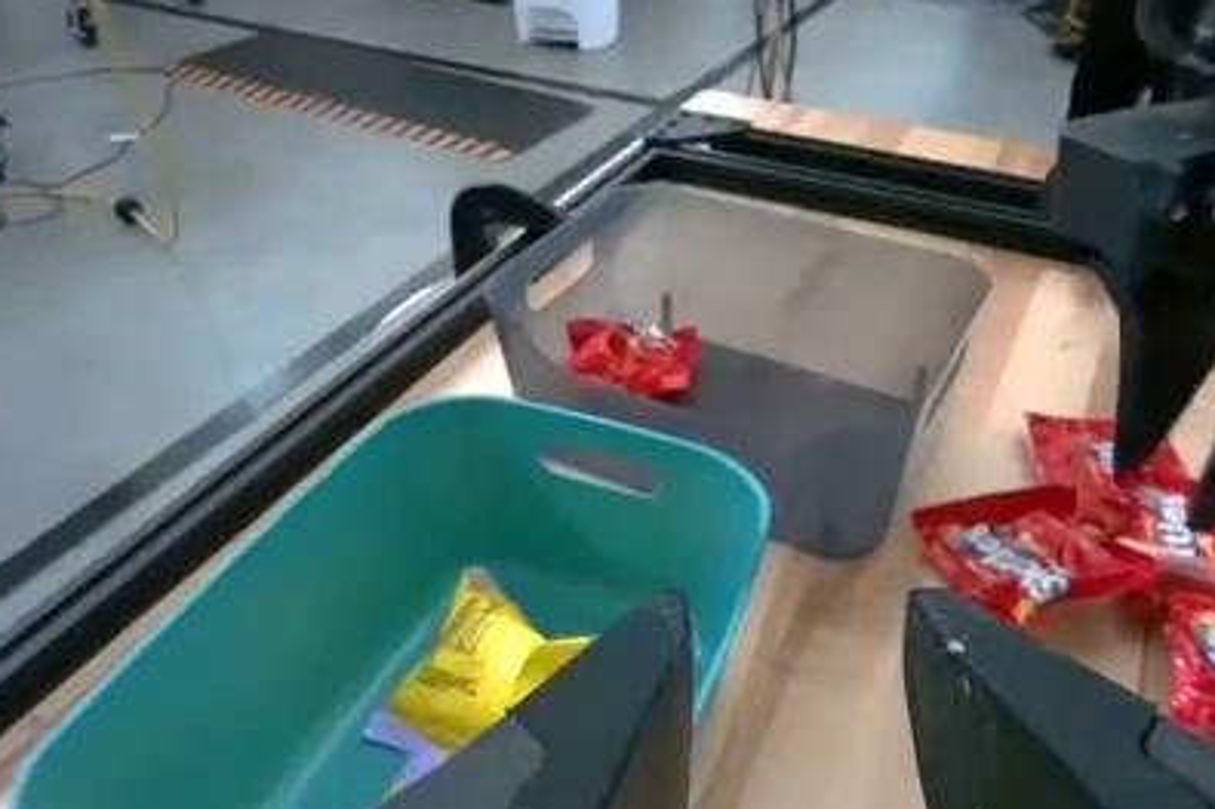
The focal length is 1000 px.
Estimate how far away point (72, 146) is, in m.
2.87
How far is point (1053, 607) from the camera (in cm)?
39.0
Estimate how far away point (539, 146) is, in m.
2.90
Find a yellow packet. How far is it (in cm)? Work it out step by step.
Position in the image: (493, 659)
Endpoints: (437, 744), (522, 612)
Span in pixels = sqrt((522 - 437)^2 + (744 - 612)^2) = 157 px
True span ≈ 5.1 cm
Distance from the camera = focal length * true span / span in pixels = 1000 * 5.1 / 157 = 32.5 cm
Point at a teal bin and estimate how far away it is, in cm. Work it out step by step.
Position in the image: (213, 749)
Endpoints: (69, 718), (763, 493)
Span in pixels = sqrt((763 - 69)^2 + (718 - 493)^2) = 730 px
True span ≈ 20.3 cm
Distance from the camera = focal length * true span / span in pixels = 1000 * 20.3 / 730 = 27.8 cm
